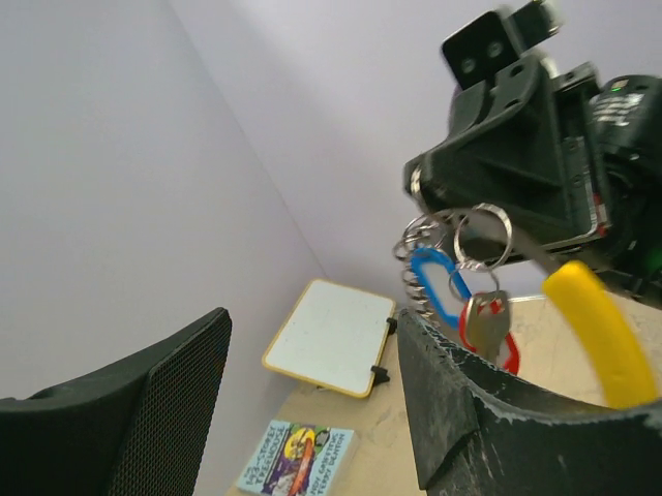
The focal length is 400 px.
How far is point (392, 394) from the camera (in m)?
0.73
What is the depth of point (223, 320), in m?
0.14
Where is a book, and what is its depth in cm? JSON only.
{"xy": [300, 459], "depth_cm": 67.2}
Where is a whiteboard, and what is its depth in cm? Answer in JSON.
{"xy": [329, 341], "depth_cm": 81.8}
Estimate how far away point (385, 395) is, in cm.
73.6
